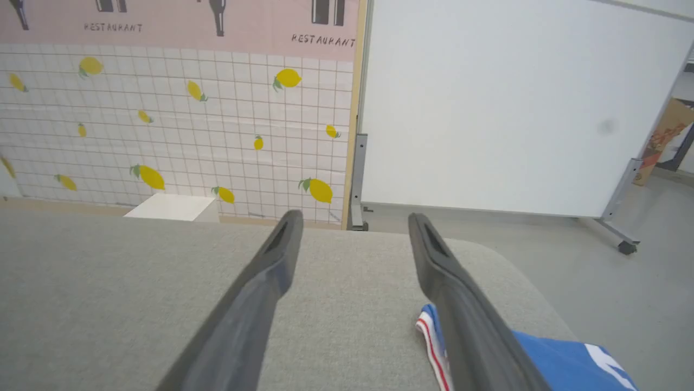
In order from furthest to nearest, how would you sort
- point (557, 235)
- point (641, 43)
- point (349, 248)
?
point (557, 235), point (641, 43), point (349, 248)

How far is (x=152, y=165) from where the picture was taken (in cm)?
90.0

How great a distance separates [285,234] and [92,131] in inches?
44.58

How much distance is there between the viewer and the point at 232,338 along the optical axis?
0.201 ft

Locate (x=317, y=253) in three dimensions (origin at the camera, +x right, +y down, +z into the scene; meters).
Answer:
(-0.044, 0.086, 0.394)

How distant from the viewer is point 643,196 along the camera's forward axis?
153.1 cm

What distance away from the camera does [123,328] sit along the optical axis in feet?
0.84

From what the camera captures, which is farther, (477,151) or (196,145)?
(477,151)

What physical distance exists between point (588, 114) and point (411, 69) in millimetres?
691

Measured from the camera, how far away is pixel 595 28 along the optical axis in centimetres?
85.6

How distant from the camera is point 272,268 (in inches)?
3.24

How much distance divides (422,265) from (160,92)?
97.9 cm

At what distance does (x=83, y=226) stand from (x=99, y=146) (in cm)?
66.7

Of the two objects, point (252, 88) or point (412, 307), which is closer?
point (412, 307)

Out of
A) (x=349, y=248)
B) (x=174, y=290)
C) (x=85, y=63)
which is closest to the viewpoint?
(x=174, y=290)

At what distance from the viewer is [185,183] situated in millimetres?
931

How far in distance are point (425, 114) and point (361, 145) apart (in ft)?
0.86

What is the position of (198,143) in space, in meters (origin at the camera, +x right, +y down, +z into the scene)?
(-0.488, -0.168, 0.865)

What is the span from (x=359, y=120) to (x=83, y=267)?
85.8 cm

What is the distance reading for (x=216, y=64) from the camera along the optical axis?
76.1 cm

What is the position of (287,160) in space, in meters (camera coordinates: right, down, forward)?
(-0.202, -0.113, 0.889)

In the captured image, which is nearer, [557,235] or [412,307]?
[412,307]

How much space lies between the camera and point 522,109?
98.2 centimetres
